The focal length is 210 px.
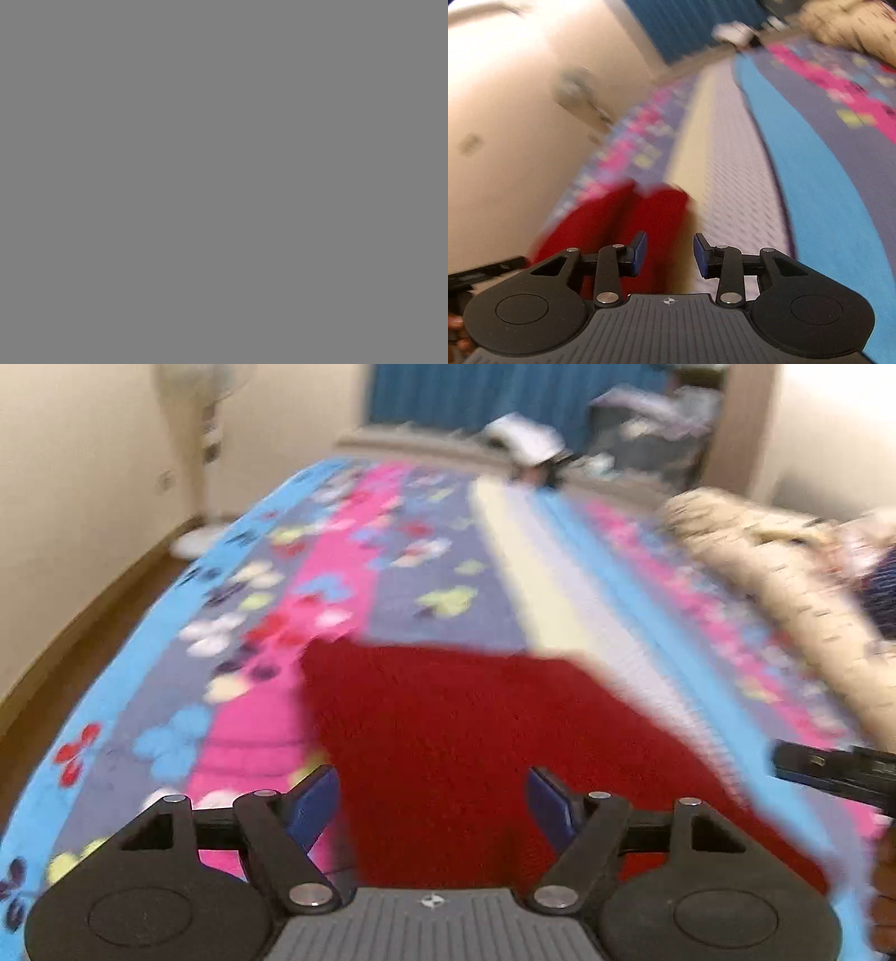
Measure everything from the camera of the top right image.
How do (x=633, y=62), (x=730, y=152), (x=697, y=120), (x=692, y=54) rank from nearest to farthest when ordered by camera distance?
1. (x=730, y=152)
2. (x=697, y=120)
3. (x=633, y=62)
4. (x=692, y=54)

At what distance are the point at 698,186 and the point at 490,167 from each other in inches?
56.93

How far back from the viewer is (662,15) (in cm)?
179.4

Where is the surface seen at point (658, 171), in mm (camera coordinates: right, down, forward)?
(-27, -37, 478)

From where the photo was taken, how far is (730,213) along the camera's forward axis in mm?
275

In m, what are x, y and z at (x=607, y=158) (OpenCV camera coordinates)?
(-0.240, -0.111, 0.776)

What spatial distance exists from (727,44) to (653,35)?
1.01 meters

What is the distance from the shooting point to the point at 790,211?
8.73 inches

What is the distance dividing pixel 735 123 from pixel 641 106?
926 mm

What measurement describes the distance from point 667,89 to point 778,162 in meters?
1.20

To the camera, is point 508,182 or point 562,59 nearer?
point 508,182

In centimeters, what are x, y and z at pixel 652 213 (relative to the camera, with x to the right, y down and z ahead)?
(-2.2, 3.2, 25.9)

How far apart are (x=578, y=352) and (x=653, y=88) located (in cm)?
205.6

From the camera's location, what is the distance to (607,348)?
0.04 metres

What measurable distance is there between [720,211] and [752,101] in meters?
0.39

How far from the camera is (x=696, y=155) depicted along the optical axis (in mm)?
439

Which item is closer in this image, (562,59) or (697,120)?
(697,120)

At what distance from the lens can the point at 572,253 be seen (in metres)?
0.09

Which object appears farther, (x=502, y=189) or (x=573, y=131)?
(x=573, y=131)

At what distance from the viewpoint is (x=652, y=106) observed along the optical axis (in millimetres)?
1092

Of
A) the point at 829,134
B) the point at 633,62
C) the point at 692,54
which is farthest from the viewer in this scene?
the point at 692,54

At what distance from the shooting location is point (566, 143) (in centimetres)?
171.7

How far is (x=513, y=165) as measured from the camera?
1212mm
